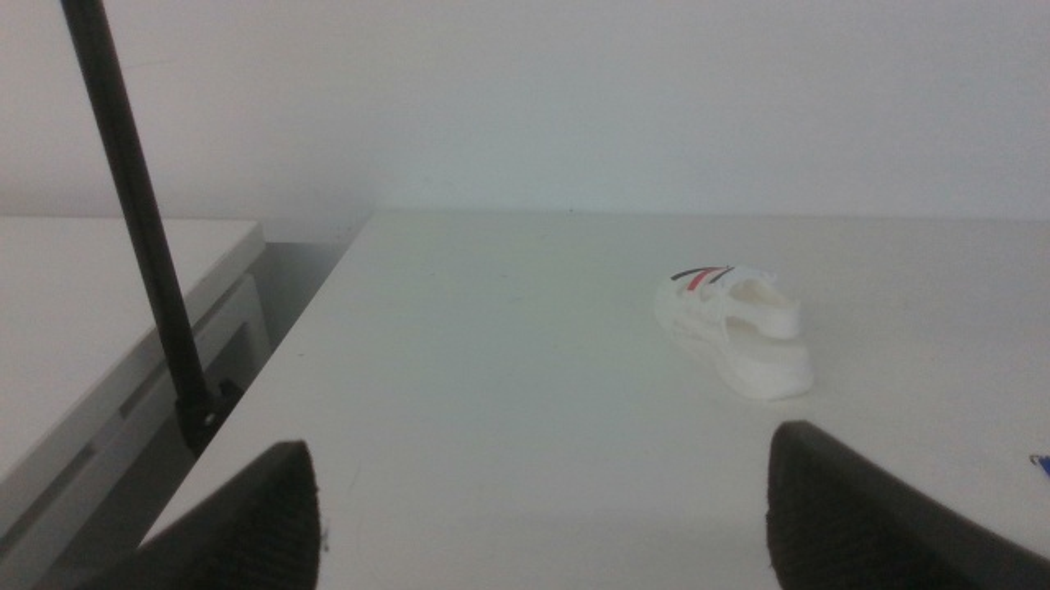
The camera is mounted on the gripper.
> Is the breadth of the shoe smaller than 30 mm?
no
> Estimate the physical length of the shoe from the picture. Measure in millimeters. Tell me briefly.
The span of the shoe along its longest direction is 102 mm.
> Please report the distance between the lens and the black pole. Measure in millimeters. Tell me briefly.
The z-distance from the camera to the black pole is 427 mm.
